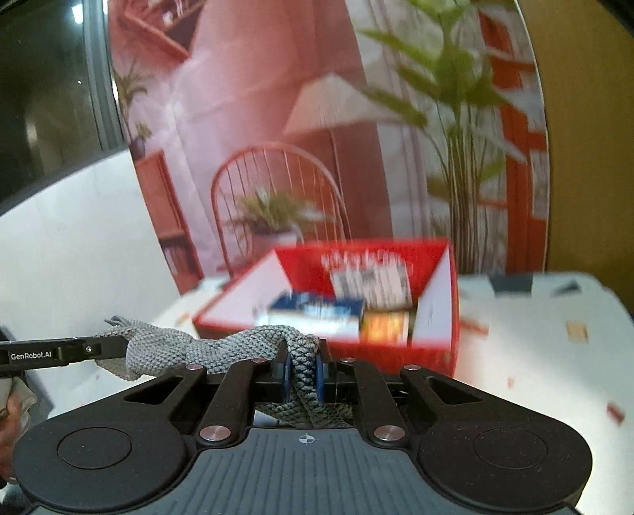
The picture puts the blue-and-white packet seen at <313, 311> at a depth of 43.7 centimeters.
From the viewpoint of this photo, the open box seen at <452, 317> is 25.9 centimeters away.
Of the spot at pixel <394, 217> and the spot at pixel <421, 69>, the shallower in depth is the spot at pixel <421, 69>.
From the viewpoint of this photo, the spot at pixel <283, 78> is 60.3 centimeters away.
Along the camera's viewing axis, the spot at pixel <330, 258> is 49.8 centimeters out.
